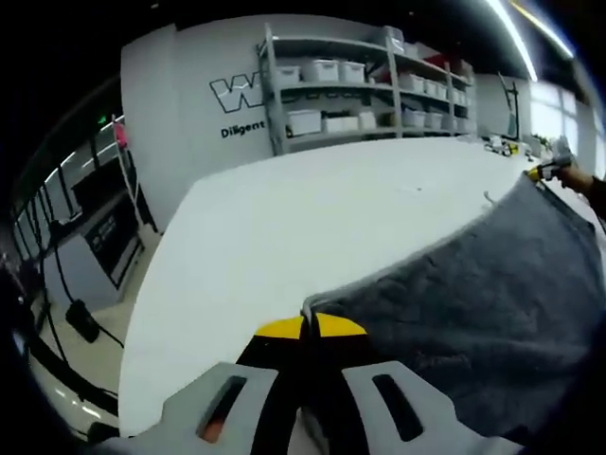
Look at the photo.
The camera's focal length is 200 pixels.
[request] which of pixel (218, 191) and pixel (189, 267) does the camera see from farther away
[reply] Pixel (218, 191).
[request] checking depth order, pixel (183, 78) or pixel (327, 265) nearer the camera?
[reply] Pixel (327, 265).
[request] Is pixel (288, 337) at less than 4 centimetres from the camera? Return a boolean.
[reply] False
[request] Would you say pixel (265, 154) lies more than 100 centimetres from where the camera is? Return a boolean.
[reply] True
